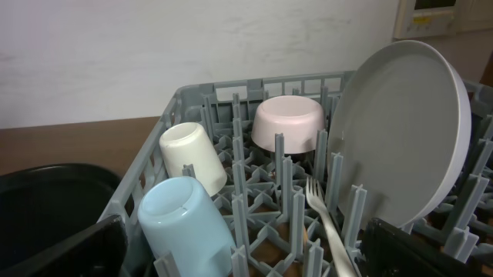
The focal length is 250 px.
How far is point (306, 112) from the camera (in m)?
0.35
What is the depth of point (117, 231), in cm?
9.0
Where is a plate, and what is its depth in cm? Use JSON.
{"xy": [399, 134], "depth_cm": 23.5}
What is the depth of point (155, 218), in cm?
18.7
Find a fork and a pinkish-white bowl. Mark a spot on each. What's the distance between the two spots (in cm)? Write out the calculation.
Fork: pixel (343, 261), depth ≈ 22.1 cm
Pinkish-white bowl: pixel (290, 114), depth ≈ 35.3 cm
Gap across the image ≈ 14.6 cm
Depth gap = 35.3 - 22.1 = 13.2 cm
Straight-line distance = √(gap across the image² + depth gap²) = √(14.6² + 13.2²) = 19.7 cm
